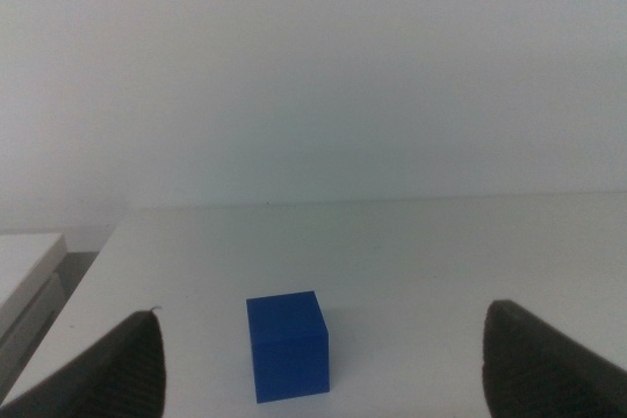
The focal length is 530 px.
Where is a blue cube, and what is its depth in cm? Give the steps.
Pixel: (285, 315)
Opposite edges: (251, 350), (327, 342)
Size in the image = √((327 − 251)² + (350 − 342)²) = 76 px
Real size ≈ 4.8 cm
Depth = focal length × real size ÷ size in the image = 530 × 4.8 ÷ 76 = 33.5 cm
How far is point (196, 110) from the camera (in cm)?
58.1
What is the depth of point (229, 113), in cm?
58.4
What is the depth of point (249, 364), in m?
0.39
